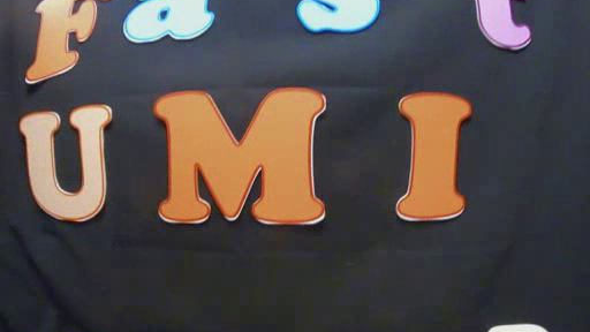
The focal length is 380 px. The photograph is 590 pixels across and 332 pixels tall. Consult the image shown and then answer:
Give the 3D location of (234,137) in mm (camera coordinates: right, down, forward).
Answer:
(-117, -63, 707)

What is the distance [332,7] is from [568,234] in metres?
0.818

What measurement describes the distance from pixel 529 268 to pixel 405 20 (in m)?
0.705

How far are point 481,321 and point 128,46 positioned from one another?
1069 mm

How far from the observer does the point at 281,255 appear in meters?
0.717

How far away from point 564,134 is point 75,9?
1.220 m

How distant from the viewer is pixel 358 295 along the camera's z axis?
722mm

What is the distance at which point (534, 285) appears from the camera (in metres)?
0.713

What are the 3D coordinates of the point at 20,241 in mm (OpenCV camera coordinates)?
(-677, 189, 696)

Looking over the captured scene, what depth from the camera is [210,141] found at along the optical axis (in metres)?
0.705

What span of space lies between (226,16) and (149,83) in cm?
22.4

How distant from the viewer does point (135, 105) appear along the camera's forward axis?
70.6cm

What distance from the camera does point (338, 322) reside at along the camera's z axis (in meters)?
0.723

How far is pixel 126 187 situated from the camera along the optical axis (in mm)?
712

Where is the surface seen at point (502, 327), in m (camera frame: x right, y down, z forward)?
(0.367, 0.320, 0.515)

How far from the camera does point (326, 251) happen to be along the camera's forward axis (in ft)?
2.350

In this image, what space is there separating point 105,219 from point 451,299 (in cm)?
78.8

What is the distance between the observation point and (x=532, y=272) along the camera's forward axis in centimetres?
71.3
